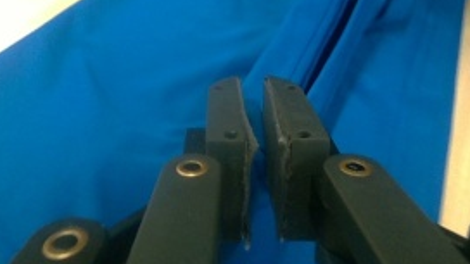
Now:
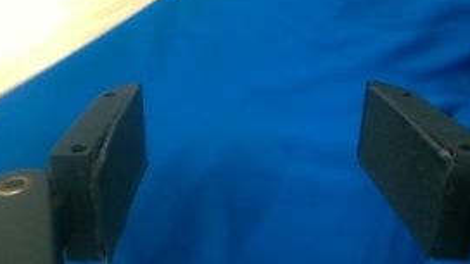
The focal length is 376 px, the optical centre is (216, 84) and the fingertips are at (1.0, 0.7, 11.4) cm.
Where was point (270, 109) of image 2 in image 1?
[163, 109]
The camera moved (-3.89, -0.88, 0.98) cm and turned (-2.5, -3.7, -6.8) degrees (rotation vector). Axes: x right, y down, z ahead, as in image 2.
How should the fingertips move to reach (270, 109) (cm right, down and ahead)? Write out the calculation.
Same point in image 1: (163, 109)
Lens distortion: small
Corrected for the turn = (163, 109) rotated by (2.5, 3.7, 6.8) degrees = (186, 88)
Shift in x = 186 − 270 = -84 px
Pixels from centre = 186 − 216 = -30 px
Depth = (focal length × move right − pixels from centre × move ahead) ÷ shift = (376 × (-3.89) − (-30) × 0.98) ÷ (-84) = (-1462.64 − (-29.4)) ÷ (-84) = -1433.24 ÷ (-84) = 17.1 cm
Right of the camera = (x − centre x) × depth ÷ focal length = (270 − 216) × 17.1 ÷ 376 = 2.5 cm
Down from the camera = (y − centre y) × depth ÷ focal length = (109 − 84) × 17.1 ÷ 376 = 1.1 cm
Offset = (right, down, depth) − fingertips = (2.5, 1.1, 17.1) − (1.0, 0.7, 11.4) = (1.5, 0.4, 5.7) cm
Between the fingers? no
